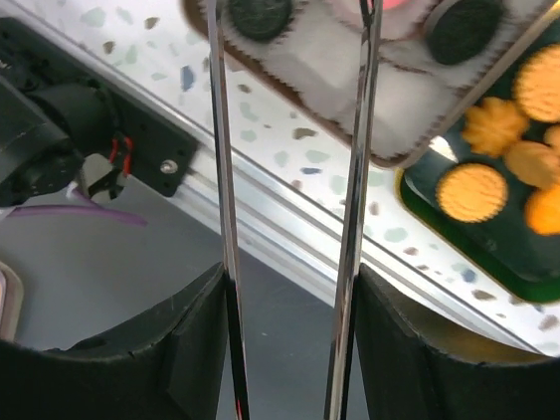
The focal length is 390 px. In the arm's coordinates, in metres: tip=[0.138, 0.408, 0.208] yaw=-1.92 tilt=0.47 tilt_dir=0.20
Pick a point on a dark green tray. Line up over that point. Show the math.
Dark green tray: pixel (542, 269)
Going straight down, the gripper lands at: (355, 139)
Gap right in the picture ≈ 0.167 m
Gap up in the picture ≈ -0.101 m
Picture right, in the arm's axes = (cos(yaw), sin(yaw)) = (cos(-1.92), sin(-1.92)) = (-0.342, -0.940)
Picture up, in the arm's axes = (-sin(yaw), cos(yaw)) = (0.940, -0.342)
Move = gap right * picture right + gap up * picture up = 0.167 * (-0.342, -0.940) + (-0.101) * (0.940, -0.342) = (-0.152, -0.122) m
Goal = tip + move = (0.138, 0.408) + (-0.152, -0.122) = (-0.014, 0.286) m
Length of the move = sqrt((-0.152)^2 + (-0.122)^2) = 0.195 m
Lined up before moving (within 0.02 m)? 0.195 >= 0.02, so no
